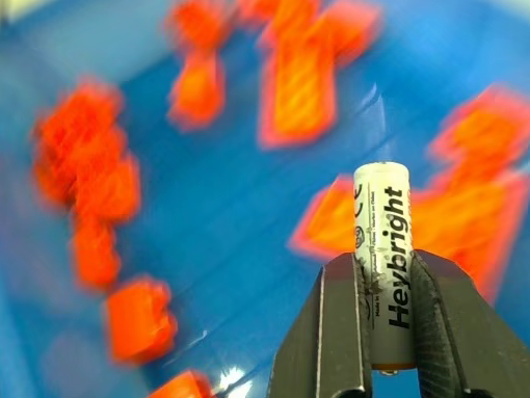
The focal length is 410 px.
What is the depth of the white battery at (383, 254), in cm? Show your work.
Real size ≈ 4.9 cm
Opposite edges: (382, 162), (385, 370)
Size in the image = √((385 − 382)² + (370 − 162)²) = 208 px
Depth = focal length × real size ÷ size in the image = 410 × 4.9 ÷ 208 = 9.7 cm
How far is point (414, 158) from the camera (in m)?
0.189
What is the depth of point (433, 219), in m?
0.165
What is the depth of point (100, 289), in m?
0.186
